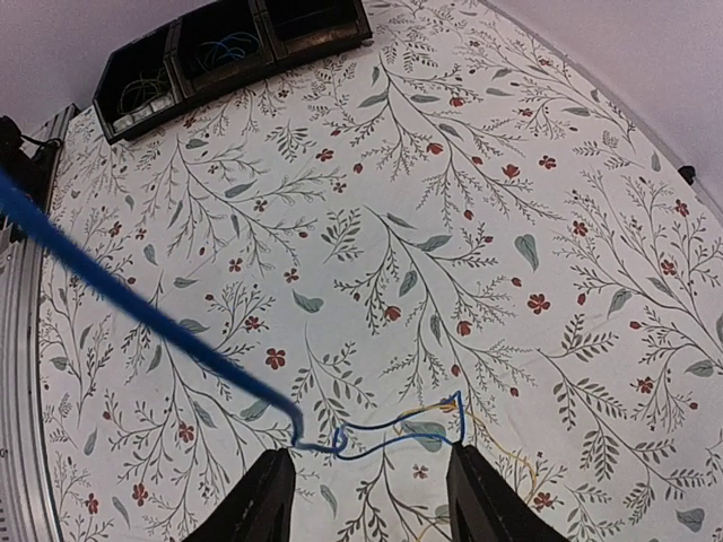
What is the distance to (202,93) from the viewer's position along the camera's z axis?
0.413m

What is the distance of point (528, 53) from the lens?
40.0 centimetres

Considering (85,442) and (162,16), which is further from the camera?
(162,16)

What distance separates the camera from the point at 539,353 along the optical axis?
0.819 feet

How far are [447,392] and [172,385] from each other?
217mm

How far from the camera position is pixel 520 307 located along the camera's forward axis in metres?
0.267

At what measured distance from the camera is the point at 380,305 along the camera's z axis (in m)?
0.286

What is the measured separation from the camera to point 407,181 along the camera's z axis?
0.333 metres

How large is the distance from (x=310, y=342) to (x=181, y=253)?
16.0cm

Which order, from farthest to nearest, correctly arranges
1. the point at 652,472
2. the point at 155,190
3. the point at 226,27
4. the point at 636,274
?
the point at 226,27 > the point at 155,190 > the point at 636,274 > the point at 652,472

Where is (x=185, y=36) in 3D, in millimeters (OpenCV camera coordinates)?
(-246, -322, 430)

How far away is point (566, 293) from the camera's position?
266 millimetres

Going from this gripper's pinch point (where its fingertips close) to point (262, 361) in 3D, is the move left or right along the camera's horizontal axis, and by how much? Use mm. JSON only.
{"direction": "left", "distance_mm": 77}

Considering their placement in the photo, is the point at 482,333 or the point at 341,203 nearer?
the point at 482,333

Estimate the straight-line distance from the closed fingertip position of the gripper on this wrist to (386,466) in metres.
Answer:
0.161

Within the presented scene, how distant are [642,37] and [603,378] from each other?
358mm

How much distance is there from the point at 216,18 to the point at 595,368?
2.066ft

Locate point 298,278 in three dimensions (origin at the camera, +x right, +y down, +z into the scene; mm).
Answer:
(-51, 8, 306)

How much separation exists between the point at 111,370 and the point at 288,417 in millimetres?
182

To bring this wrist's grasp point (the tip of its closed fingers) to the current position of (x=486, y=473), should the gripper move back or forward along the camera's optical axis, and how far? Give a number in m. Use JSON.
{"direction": "back", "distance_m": 0.019}

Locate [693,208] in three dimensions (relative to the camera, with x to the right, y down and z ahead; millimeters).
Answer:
(321, -59, 276)

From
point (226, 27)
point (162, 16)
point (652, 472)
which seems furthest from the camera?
point (162, 16)

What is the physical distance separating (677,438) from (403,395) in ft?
0.706

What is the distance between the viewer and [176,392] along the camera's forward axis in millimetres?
277

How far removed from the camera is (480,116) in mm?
357

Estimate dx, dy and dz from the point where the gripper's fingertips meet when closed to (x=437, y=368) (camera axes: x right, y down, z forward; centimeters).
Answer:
(5.1, 1.7, 16.4)

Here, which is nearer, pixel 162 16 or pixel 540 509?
pixel 540 509
